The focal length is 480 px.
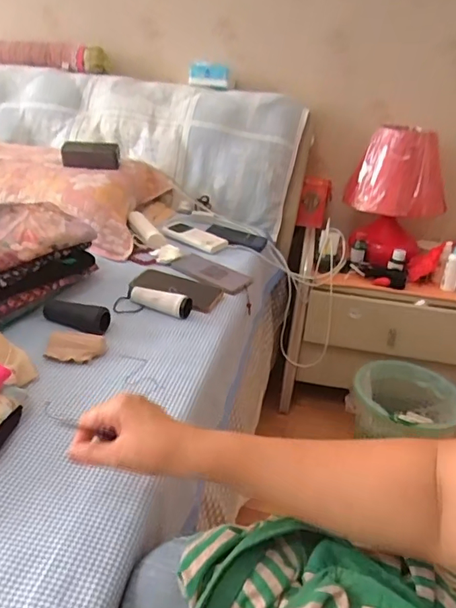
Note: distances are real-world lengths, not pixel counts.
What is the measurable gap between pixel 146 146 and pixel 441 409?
3.303 ft

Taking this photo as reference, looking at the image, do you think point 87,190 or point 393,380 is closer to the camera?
point 87,190

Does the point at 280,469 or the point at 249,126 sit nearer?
the point at 280,469

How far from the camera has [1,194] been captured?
39.72 inches

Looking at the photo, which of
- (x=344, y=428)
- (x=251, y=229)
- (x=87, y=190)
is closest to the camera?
(x=87, y=190)

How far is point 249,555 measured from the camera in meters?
0.41

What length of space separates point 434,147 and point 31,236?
95.2 cm

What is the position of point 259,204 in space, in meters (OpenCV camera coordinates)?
(0.087, -0.269, 1.299)

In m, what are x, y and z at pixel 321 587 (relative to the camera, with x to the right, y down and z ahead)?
(0.073, 0.223, 0.377)

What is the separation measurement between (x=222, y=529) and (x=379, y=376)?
86.7 centimetres

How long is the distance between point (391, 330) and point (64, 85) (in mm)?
1104

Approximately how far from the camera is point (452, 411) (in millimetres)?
1069

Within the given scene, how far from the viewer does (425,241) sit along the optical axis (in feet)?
4.71

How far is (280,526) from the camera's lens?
1.382ft

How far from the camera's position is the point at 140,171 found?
1.22 m

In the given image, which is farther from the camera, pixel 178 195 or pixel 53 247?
pixel 178 195

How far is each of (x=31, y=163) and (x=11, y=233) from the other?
17.78 inches

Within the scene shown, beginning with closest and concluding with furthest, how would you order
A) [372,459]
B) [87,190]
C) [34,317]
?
[372,459] < [34,317] < [87,190]

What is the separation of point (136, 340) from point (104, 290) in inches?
7.62

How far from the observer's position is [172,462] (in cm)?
41.3

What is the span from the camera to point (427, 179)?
3.845 feet

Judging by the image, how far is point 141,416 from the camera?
425 millimetres

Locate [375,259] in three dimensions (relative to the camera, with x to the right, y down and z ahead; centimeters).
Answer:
(40.2, -12.0, 130.4)
